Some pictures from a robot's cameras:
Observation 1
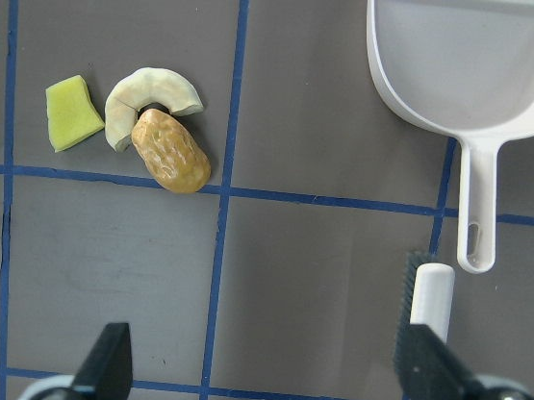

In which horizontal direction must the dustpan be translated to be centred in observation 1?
Left
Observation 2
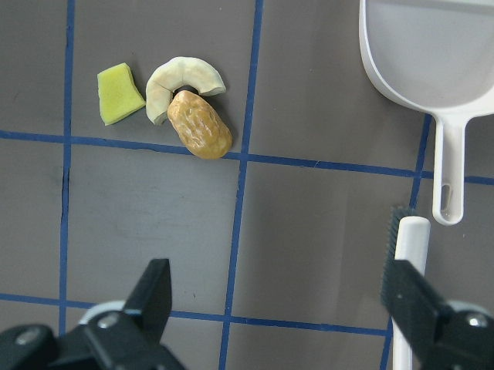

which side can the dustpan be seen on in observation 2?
Right
